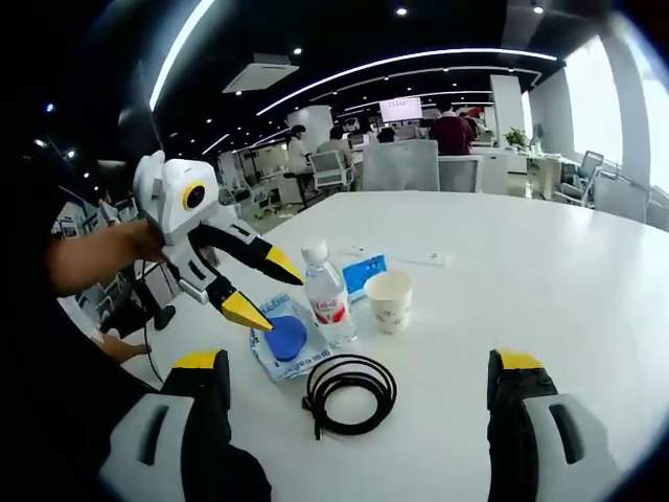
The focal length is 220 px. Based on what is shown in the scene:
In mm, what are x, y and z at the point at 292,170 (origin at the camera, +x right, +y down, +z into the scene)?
(-1093, -1508, 3666)

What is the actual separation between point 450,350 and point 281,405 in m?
0.268

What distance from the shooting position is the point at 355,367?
30.7cm

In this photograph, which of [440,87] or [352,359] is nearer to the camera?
[352,359]

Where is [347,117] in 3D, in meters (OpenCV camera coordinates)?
(-0.103, -2.505, 3.480)

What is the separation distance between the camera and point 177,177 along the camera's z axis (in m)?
0.133

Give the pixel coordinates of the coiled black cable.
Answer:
(348, 387)

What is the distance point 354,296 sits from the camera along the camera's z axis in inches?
17.58

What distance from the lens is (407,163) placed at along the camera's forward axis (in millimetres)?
1153

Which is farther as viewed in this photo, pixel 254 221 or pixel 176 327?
pixel 254 221

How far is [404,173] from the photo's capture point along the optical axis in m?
1.177

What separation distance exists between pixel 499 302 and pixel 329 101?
689.5 centimetres

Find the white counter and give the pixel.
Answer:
[544, 272]

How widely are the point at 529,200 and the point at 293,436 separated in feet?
3.803

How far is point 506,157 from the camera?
6.885ft

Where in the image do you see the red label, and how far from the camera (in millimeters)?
[331, 313], 305 millimeters

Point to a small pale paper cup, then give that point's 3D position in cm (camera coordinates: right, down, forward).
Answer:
(391,300), at (5.4, 6.5, 30.8)

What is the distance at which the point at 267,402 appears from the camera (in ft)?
0.879

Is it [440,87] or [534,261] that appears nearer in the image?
[534,261]

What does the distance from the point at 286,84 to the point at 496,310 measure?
5025 millimetres

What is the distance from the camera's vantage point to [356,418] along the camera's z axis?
233 mm
